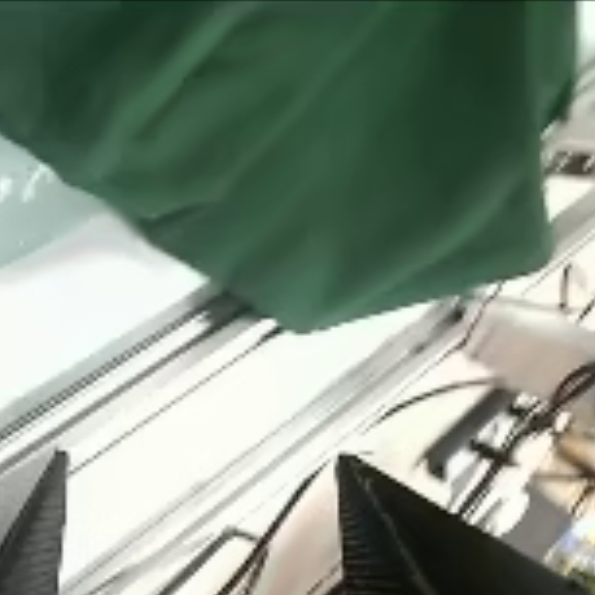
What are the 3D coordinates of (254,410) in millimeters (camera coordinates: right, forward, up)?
(-17, 362, -44)

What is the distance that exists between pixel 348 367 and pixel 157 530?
4.51 inches

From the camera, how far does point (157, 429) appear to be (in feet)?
1.003

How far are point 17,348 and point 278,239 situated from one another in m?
0.087

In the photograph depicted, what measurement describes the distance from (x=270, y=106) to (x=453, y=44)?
0.210ft

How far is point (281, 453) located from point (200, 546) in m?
0.055

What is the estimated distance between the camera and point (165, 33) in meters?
0.181

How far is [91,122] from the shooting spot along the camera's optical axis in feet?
0.591

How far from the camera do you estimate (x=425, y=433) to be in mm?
614

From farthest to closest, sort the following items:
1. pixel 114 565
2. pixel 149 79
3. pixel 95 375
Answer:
pixel 114 565 > pixel 95 375 > pixel 149 79

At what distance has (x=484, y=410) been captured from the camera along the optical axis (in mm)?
681

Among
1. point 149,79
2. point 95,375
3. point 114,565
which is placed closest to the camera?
point 149,79

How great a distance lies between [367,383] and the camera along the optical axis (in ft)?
1.508

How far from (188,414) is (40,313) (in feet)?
0.358

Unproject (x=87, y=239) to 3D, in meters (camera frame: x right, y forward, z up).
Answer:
(-0.048, 0.212, 0.013)

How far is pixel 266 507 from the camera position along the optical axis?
1.478ft

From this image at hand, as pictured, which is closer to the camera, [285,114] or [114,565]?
[285,114]

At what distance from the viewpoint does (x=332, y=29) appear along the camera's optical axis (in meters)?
0.231

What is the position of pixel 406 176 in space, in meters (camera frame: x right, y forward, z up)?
(0.032, 0.286, 0.036)

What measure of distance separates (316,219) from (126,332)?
2.64 inches

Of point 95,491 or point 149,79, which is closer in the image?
point 149,79

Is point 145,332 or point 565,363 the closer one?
point 145,332

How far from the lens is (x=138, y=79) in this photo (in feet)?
0.595
